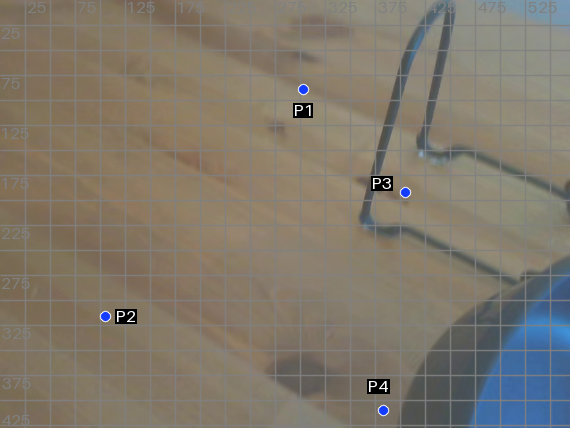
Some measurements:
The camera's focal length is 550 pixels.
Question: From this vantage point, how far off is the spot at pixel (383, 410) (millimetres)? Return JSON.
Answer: {"result_mm": 268}

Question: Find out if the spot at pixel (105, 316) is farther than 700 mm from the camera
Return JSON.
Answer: {"result": false}

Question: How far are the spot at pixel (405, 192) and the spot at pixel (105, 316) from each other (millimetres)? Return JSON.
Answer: {"result_mm": 192}

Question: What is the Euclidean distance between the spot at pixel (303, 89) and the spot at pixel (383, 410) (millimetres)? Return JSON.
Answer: {"result_mm": 231}

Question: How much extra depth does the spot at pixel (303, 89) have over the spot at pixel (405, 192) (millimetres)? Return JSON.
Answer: {"result_mm": 55}

